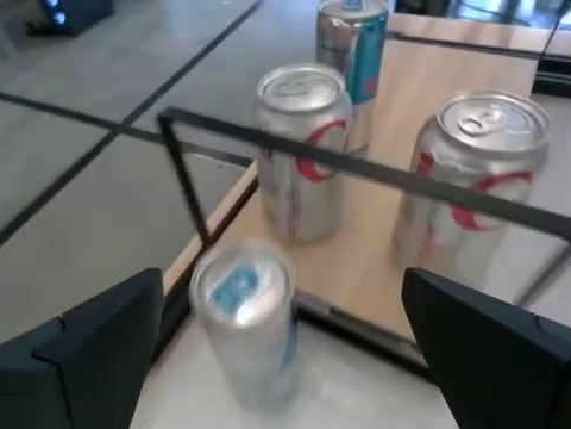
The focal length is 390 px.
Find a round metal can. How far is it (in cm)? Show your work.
Location: (243, 278)
Edge pixels: (205, 326), (296, 322)
Apparent size = √((296 − 205)² + (326 − 322)²) = 91 px
True size ≈ 4.7 cm
Depth = focal length × true size / apparent size = 390 × 4.7 / 91 = 20.1 cm
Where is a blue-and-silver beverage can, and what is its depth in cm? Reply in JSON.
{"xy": [352, 19], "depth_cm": 27.2}
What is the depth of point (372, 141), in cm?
38.3
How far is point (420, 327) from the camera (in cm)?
9.7
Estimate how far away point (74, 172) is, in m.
1.77
